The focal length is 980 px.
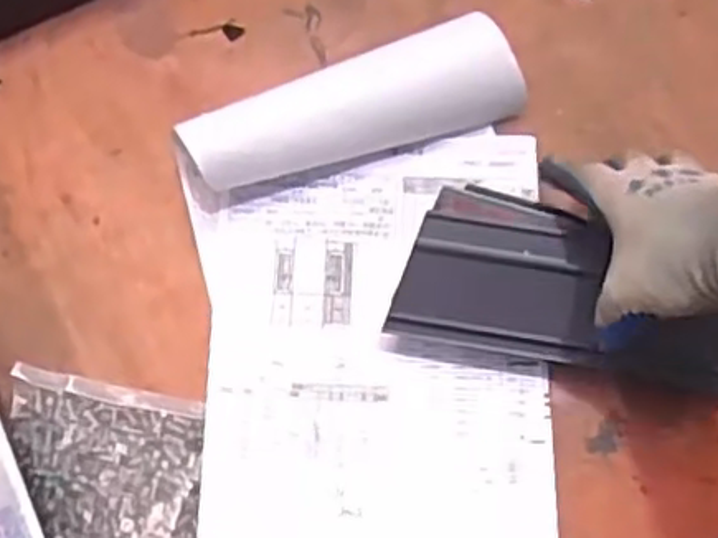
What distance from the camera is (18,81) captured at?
26.44 inches

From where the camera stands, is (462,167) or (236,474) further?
(462,167)

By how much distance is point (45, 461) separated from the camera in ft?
1.968

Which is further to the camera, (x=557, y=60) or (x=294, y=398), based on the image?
(x=557, y=60)

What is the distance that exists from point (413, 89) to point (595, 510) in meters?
0.283

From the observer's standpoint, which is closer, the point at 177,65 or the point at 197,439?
the point at 197,439

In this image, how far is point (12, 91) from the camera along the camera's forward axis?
0.671 meters

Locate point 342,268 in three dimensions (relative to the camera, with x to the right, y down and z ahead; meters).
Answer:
(-0.011, -0.001, 0.640)

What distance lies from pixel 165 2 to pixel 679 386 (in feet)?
1.405

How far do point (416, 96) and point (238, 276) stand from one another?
0.162 meters

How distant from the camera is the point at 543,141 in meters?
0.656

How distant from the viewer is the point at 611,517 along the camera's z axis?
1.956 feet

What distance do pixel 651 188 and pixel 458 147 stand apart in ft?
0.596

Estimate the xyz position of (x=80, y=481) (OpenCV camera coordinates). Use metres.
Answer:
(-0.168, 0.128, 0.599)

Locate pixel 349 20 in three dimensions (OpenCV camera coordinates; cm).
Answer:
(-0.7, -17.2, 68.2)

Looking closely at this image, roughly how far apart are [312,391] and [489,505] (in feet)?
0.424

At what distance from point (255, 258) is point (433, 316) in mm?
126

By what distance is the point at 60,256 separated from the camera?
64.6 centimetres

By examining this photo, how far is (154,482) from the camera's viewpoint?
0.595m

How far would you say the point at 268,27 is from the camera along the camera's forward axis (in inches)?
26.73

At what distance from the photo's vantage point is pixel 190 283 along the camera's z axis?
2.090ft
